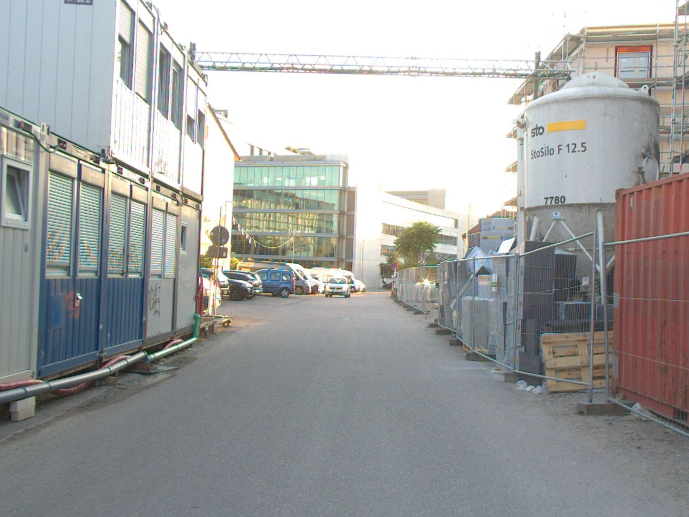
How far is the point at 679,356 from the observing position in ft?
28.2

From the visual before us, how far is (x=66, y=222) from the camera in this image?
10.5m

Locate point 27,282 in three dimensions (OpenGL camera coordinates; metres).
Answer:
(-3.48, -0.25, -9.36)

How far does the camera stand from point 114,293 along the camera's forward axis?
41.5ft

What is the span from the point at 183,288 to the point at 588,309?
8760 millimetres

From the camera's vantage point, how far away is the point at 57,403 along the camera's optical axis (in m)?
10.4

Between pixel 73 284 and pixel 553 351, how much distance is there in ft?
21.6

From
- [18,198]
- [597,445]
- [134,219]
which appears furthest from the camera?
[134,219]

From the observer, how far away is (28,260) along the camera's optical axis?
9.31 meters

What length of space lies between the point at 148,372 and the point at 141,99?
4361mm

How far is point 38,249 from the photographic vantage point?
965cm

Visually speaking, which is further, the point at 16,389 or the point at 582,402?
the point at 582,402

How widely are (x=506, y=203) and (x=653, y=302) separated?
40.7 meters

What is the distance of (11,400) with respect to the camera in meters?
8.75

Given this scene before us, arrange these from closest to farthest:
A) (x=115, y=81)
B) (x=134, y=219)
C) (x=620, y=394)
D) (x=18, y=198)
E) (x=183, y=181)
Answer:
(x=18, y=198) → (x=620, y=394) → (x=115, y=81) → (x=134, y=219) → (x=183, y=181)

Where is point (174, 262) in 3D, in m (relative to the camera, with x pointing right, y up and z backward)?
(-3.37, -0.08, -16.73)

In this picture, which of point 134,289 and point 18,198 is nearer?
point 18,198

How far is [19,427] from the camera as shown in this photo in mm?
8996

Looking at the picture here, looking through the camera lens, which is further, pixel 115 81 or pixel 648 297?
pixel 115 81

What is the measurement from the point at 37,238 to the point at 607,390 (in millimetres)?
7649

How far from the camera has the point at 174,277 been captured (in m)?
16.8

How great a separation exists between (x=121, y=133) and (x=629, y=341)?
26.0ft

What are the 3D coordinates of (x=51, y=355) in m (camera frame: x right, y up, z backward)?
(-3.50, -1.11, -10.15)
